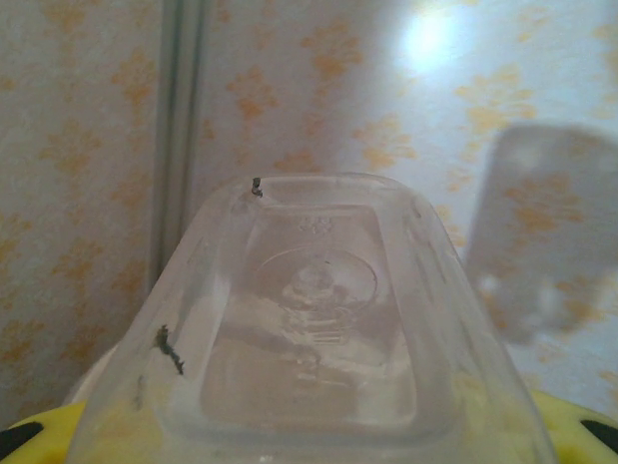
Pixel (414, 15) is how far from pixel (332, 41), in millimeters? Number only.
72

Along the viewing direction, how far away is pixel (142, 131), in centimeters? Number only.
40.3

